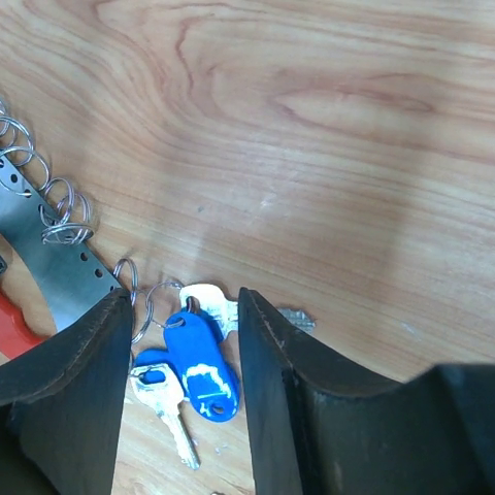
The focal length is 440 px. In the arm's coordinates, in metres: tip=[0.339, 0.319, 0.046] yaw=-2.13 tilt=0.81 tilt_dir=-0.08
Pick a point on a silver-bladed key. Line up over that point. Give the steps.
Silver-bladed key: pixel (161, 394)
Where the gripper would land: (204, 277)
Gap right in the picture ≈ -0.022 m
Gap up in the picture ≈ -0.056 m
Picture right, in the arm's axes = (cos(yaw), sin(yaw)) = (cos(-2.13), sin(-2.13)) = (-0.531, -0.848)
Picture up, in the arm's axes = (-sin(yaw), cos(yaw)) = (0.848, -0.531)
Move = gap right · picture right + gap up · picture up = -0.022 · (-0.531, -0.848) + (-0.056) · (0.848, -0.531) = (-0.036, 0.048) m
Target = tip + move = (0.339, 0.319) + (-0.036, 0.048) = (0.303, 0.367) m
Distance to move = √((-0.036)² + 0.048²) = 0.060 m
Lined up before moving (within 0.02 m)? 0.060 ≥ 0.02, so no
